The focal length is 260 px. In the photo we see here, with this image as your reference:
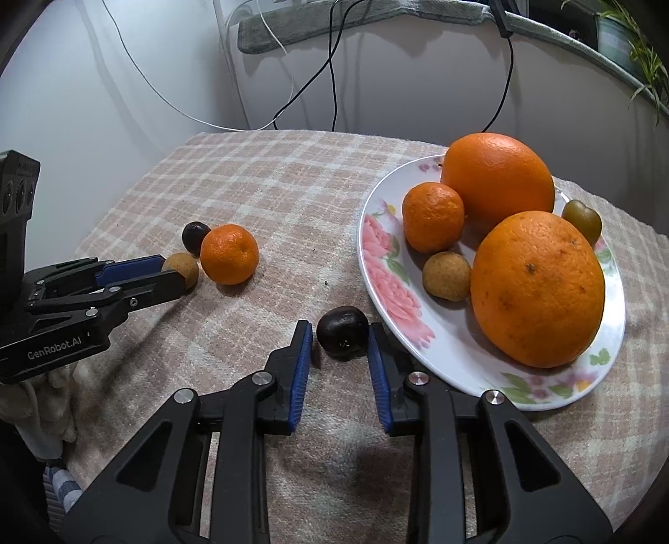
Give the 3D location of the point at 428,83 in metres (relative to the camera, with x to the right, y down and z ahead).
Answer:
(0.142, -0.281, 0.307)

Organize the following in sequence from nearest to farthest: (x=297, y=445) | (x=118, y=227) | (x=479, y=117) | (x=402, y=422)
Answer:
(x=402, y=422), (x=297, y=445), (x=118, y=227), (x=479, y=117)

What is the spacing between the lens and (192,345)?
0.425 feet

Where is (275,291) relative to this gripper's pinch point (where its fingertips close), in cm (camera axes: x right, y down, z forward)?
(-3.8, -2.1, 2.2)

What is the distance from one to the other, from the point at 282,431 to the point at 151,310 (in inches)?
5.65

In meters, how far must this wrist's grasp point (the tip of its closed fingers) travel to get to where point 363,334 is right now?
0.019

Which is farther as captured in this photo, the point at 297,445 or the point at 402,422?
the point at 297,445

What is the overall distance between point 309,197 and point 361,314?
0.395ft

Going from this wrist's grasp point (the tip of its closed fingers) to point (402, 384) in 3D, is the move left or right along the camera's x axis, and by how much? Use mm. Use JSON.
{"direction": "right", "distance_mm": 21}

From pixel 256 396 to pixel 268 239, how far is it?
0.127 m

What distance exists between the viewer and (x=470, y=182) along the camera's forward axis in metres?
0.121

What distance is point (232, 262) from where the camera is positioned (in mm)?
138

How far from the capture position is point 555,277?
0.068m

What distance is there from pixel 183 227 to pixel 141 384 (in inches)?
5.61

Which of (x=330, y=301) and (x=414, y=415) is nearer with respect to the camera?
(x=414, y=415)

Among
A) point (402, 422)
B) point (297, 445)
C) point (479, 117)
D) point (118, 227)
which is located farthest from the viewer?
point (479, 117)

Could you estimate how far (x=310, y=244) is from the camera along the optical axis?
172 millimetres

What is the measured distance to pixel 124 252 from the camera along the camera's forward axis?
19.2 cm

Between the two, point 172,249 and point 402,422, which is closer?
point 402,422

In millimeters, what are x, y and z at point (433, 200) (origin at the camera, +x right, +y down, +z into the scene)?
(47, -32, 118)

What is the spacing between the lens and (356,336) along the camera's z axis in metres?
0.113

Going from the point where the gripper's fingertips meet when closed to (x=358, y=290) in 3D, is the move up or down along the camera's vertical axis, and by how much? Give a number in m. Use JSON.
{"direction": "up", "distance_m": 0.022}

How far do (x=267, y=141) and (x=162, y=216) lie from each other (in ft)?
0.505

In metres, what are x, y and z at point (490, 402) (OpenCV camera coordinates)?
(0.048, 0.043, 0.062)

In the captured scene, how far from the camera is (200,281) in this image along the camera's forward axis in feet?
0.526

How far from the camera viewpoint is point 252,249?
0.148 m

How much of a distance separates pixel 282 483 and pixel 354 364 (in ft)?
0.229
